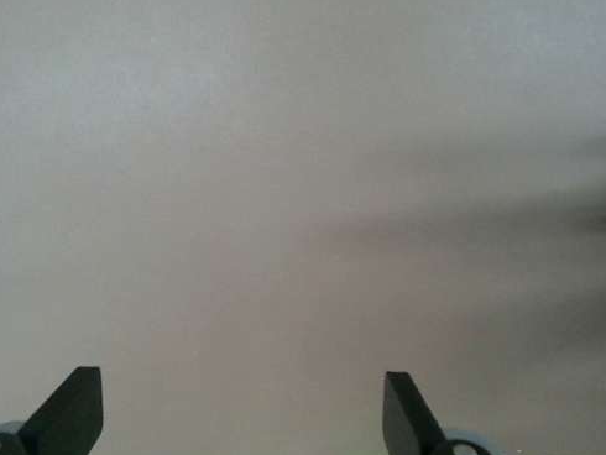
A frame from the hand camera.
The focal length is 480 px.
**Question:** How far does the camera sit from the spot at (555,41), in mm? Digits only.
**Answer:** 562

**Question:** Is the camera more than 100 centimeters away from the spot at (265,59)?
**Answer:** no

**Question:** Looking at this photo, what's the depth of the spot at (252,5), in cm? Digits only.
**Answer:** 54.4

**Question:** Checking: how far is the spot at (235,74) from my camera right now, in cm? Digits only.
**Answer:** 56.2

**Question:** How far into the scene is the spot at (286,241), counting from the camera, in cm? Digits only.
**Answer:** 61.2

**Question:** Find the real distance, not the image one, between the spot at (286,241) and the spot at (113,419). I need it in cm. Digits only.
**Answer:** 36.1

